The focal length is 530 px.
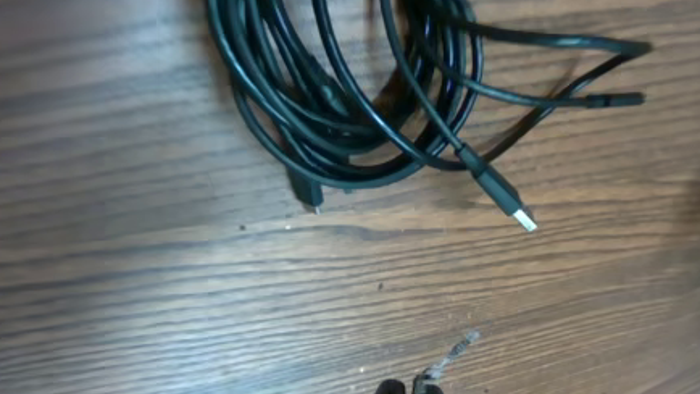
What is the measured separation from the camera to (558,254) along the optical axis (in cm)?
29.2

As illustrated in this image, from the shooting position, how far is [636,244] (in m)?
0.317

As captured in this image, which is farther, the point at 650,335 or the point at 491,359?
the point at 650,335

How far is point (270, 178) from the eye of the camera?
220mm

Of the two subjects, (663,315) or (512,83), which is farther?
(663,315)

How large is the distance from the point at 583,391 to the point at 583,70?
8.51 inches

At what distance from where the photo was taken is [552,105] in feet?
0.750

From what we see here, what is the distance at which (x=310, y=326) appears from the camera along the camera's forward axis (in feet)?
0.804

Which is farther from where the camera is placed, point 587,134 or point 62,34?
point 587,134

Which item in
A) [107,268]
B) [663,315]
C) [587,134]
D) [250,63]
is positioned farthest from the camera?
[663,315]

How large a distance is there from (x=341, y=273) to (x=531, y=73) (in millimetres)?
134

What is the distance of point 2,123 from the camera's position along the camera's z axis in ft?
0.604

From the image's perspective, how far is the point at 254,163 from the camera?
0.216 metres

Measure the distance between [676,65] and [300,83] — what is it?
23.4cm

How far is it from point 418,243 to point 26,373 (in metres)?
0.166

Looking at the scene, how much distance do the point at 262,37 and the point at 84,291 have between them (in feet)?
0.380

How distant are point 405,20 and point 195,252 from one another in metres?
0.128

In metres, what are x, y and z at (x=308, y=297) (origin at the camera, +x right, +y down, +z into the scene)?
(-0.018, 0.046, 0.241)

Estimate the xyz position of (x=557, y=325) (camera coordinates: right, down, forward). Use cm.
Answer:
(12.8, 7.9, 30.8)

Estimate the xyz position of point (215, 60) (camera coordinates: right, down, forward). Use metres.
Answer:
(-0.048, -0.050, 0.201)

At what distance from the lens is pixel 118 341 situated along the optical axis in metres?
0.215

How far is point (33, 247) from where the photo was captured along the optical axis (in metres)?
0.197

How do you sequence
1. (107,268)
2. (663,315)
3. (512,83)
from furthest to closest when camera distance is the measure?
(663,315), (512,83), (107,268)
